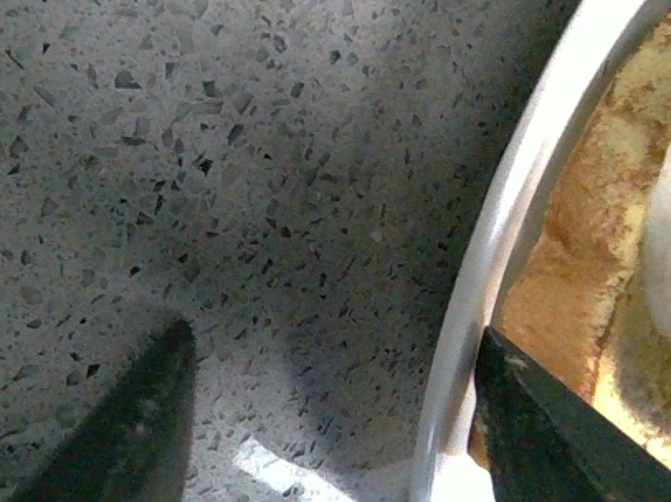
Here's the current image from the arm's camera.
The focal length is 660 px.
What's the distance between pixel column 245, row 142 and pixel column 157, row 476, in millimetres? about 45 millimetres
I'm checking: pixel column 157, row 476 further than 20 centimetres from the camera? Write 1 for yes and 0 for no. 0
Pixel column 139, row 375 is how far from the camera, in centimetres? about 8.6 centimetres
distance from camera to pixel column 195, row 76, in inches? about 3.2 inches
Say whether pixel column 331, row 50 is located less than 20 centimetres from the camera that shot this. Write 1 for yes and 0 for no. 1
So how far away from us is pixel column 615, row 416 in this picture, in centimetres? about 11.3 centimetres
